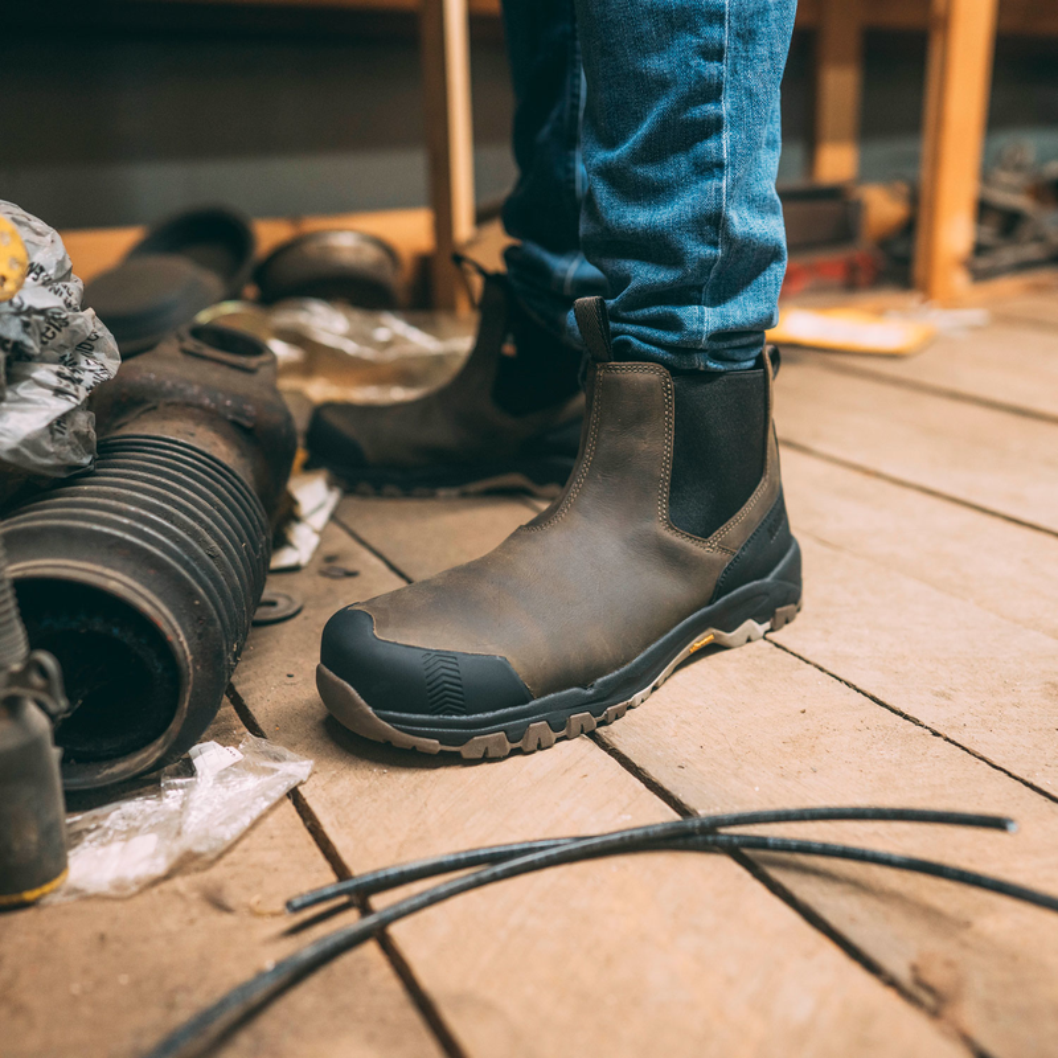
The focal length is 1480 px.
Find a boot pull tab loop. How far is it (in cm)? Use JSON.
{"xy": [594, 328], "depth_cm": 91.6}
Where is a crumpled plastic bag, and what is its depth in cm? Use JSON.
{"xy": [179, 817], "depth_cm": 80.5}
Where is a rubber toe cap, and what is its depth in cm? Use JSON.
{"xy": [415, 673], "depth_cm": 83.8}
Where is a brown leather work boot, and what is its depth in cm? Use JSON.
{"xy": [586, 577], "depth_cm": 90.4}
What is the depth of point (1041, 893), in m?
0.736
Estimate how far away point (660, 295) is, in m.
0.920
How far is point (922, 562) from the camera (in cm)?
113.1
